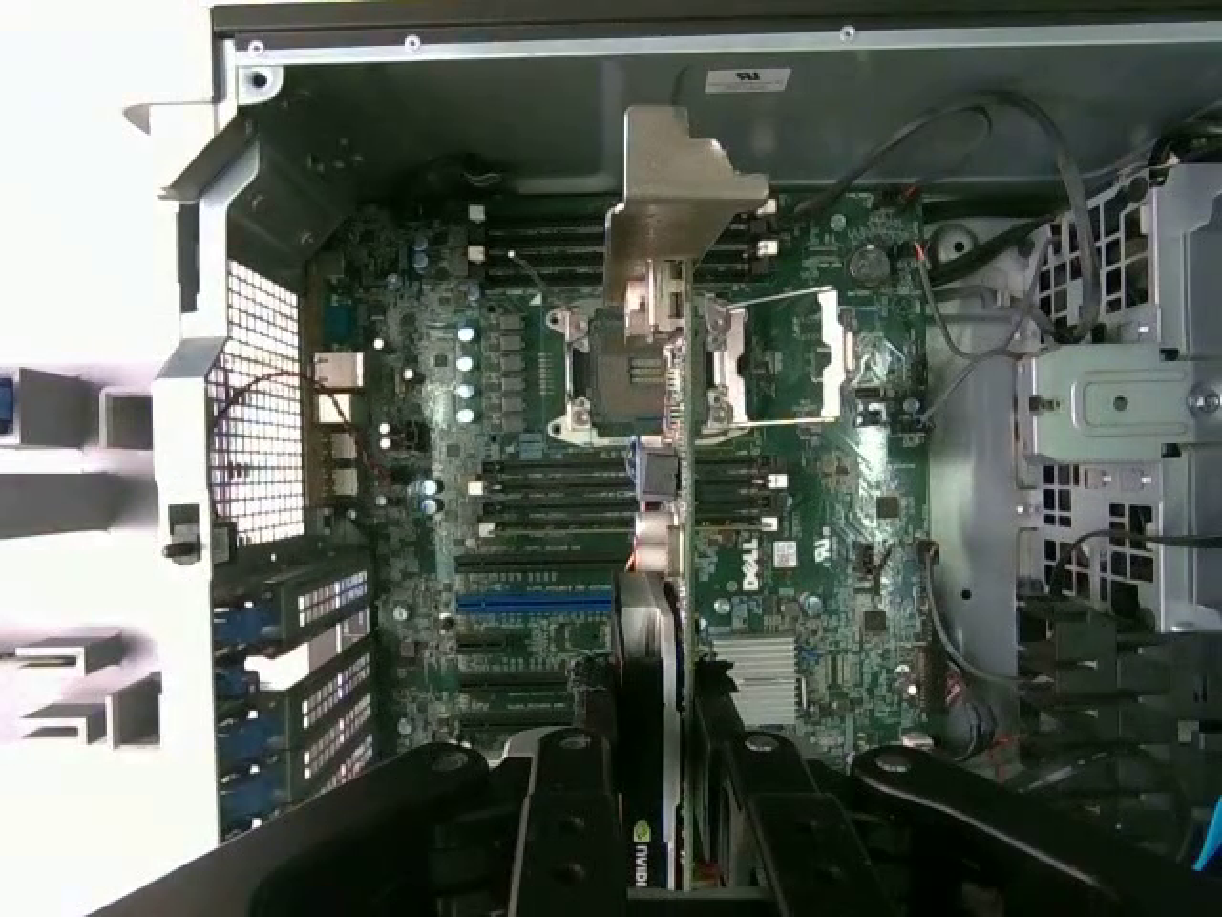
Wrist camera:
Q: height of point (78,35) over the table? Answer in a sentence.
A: Point (78,35) is 0.0 inches above the table.
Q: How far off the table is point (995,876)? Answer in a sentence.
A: Measured up from the table, point (995,876) is at 12.5 inches.
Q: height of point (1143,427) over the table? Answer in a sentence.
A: Measured up from the table, point (1143,427) is at 3.6 inches.
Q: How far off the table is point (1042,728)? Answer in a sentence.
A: Measured up from the table, point (1042,728) is at 2.8 inches.
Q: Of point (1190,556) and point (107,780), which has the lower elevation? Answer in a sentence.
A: The one that's lower is point (107,780).
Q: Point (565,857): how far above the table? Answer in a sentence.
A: Relative to the table, the height of point (565,857) is 12.8 inches.
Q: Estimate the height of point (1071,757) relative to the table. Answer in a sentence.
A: Measured up from the table, point (1071,757) is at 3.2 inches.
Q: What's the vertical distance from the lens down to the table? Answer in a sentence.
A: The lens's height over the table is 15.9 inches.
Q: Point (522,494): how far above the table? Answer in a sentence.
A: Relative to the table, the height of point (522,494) is 0.7 inches.
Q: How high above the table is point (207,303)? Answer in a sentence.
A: Point (207,303) is 6.0 inches above the table.
